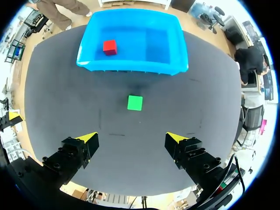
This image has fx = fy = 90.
From the lens, the red cube at x=109, y=46 is about 18.4 centimetres away.
From the lens, pixel x=74, y=82 is about 21.7 centimetres away.
From the lens, the green cube at x=135, y=102 is about 19.7 centimetres away.
From the lens, pixel x=149, y=33 is about 21.4 centimetres away.
From the lens, pixel x=90, y=88 is about 22.0 centimetres away.
From the lens, pixel x=145, y=101 is about 22.5 centimetres away.
